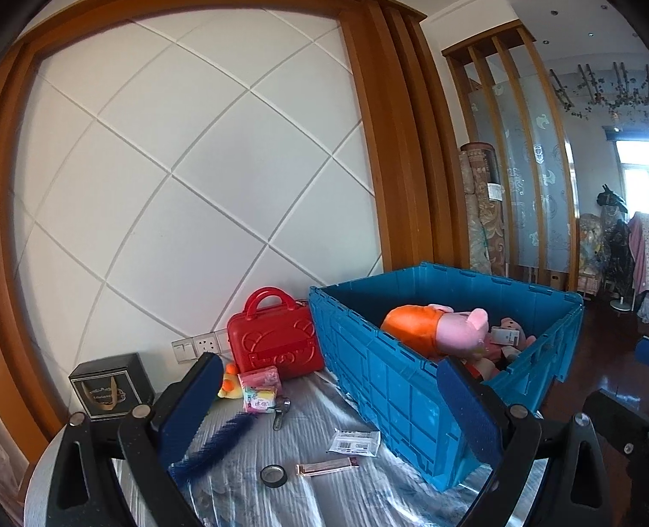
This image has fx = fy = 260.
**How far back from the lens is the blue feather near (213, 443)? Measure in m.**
Depth: 0.477 m.

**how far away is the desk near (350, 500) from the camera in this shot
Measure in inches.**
Estimated at 13.0 in.

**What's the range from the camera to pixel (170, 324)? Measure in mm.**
Looks like 748 mm.

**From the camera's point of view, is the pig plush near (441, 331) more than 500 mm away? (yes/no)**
No.

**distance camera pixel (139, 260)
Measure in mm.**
Around 691 mm.

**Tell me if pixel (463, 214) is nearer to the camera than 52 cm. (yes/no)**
No.

